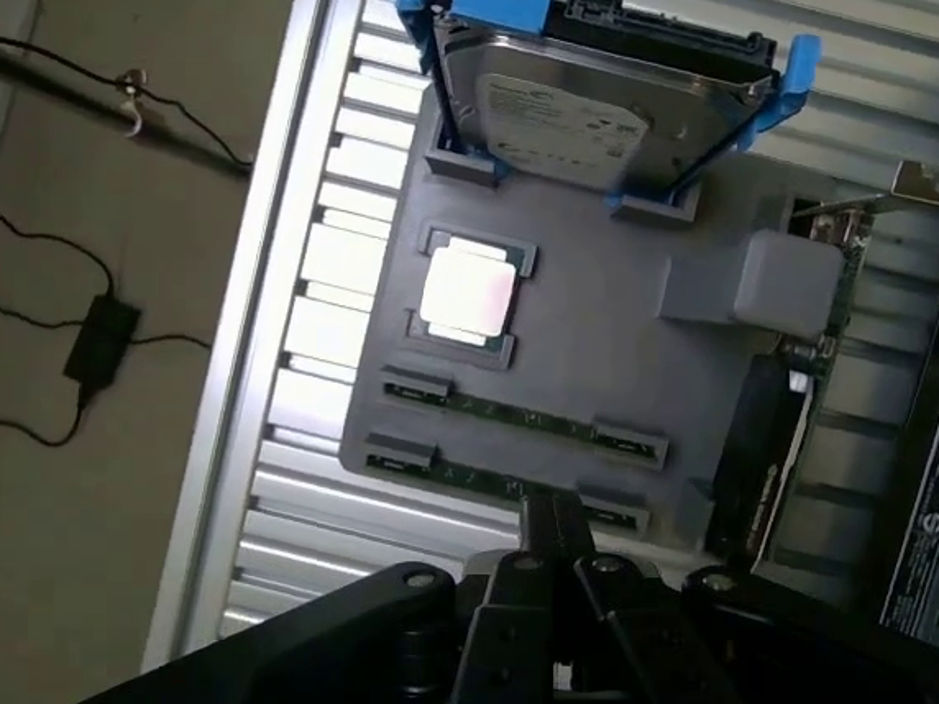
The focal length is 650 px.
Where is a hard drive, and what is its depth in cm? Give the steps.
Location: (586, 91)
Opposite edges: (415, 41), (760, 131)
Size in pixels = √((760 − 415)² + (131 − 41)²) = 357 px
Real size ≈ 11.0 cm
Distance = focal length × real size ÷ size in pixels = 650 × 11.0 ÷ 357 = 20.0 cm
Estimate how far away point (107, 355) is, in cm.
116.9
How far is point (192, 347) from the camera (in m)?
1.179
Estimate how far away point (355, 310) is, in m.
0.340
